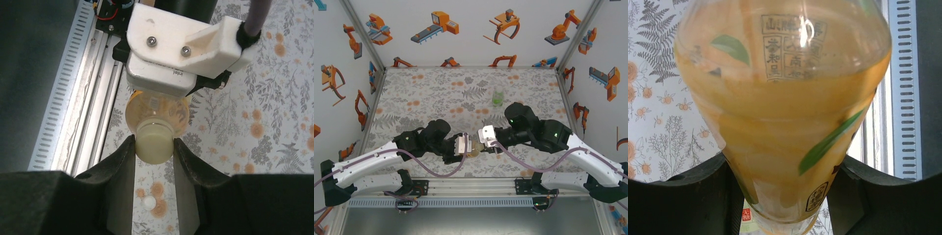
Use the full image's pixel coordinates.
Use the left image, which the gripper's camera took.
From the image, the width of the loose white cap near (148, 202) is estimated at 1.1 in.
